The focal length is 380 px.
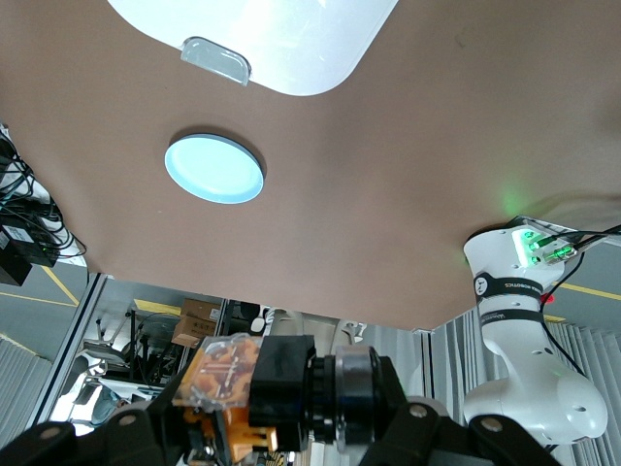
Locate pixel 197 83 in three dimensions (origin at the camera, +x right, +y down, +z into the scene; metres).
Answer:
(-0.174, -0.228, 0.563)

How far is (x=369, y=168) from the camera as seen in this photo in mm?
686

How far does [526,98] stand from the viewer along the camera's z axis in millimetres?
530

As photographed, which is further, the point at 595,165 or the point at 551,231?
the point at 551,231

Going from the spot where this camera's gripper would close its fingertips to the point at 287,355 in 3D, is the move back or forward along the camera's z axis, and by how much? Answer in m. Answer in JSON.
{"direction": "back", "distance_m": 0.034}

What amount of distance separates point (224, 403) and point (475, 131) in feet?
1.952

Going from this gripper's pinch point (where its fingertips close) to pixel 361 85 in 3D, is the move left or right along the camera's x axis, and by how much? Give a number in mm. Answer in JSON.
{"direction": "right", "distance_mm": 81}

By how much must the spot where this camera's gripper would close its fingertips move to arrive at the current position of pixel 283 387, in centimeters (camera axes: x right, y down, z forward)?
(0.2, -1.2, -4.8)

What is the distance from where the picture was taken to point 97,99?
611 millimetres

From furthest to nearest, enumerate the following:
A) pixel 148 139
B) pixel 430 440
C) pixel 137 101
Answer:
pixel 148 139
pixel 137 101
pixel 430 440

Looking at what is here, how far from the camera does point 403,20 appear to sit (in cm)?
45.6

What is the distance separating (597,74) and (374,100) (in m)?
0.291

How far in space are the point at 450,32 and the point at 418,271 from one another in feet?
2.147

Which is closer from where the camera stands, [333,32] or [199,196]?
[333,32]

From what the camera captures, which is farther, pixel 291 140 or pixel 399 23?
pixel 291 140

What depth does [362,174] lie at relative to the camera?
0.700 metres

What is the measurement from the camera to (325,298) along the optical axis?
1.230 metres

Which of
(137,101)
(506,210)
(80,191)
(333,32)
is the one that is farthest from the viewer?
(80,191)

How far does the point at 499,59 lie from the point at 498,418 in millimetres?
512

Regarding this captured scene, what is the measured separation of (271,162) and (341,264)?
412 millimetres

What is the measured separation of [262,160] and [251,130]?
0.074 m

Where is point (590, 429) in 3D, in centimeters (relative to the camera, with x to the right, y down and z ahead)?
(38.4, 26.9, 51.5)

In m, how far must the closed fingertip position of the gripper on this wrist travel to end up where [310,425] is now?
0.048

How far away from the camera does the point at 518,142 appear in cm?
59.8

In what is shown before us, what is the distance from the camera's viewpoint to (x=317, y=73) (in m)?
0.359

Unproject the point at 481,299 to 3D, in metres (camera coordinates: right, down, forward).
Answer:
(0.343, 0.132, 0.758)

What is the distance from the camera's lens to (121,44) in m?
0.521
